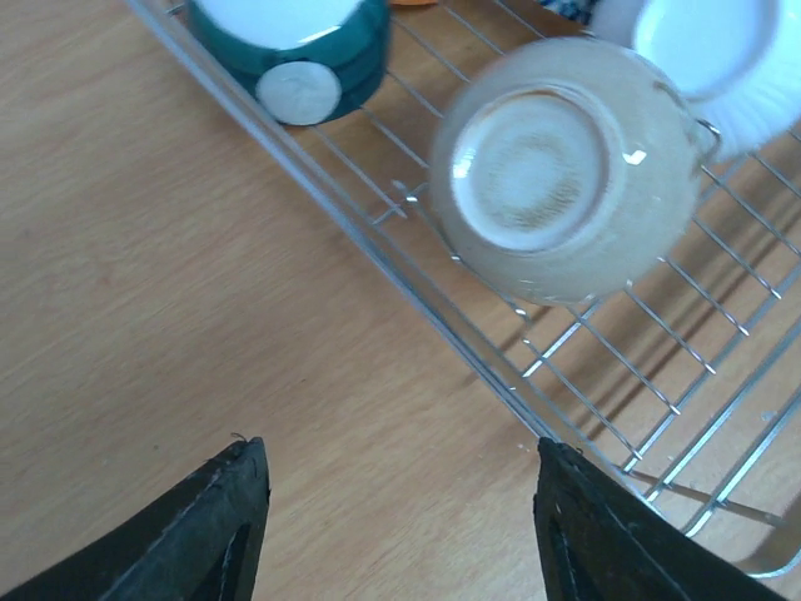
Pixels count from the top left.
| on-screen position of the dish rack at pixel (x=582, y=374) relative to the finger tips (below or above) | above |
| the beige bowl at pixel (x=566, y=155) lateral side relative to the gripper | right |
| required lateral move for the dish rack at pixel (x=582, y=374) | right |
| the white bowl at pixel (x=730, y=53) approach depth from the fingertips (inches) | 7 |
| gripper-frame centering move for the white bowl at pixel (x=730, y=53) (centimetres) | right 15, up 8 |
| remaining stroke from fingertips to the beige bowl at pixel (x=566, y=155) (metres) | 0.10 |
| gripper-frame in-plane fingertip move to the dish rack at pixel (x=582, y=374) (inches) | right 4, down 3 |
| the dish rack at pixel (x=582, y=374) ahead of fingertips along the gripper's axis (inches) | 6 |
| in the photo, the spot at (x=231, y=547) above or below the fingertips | below |
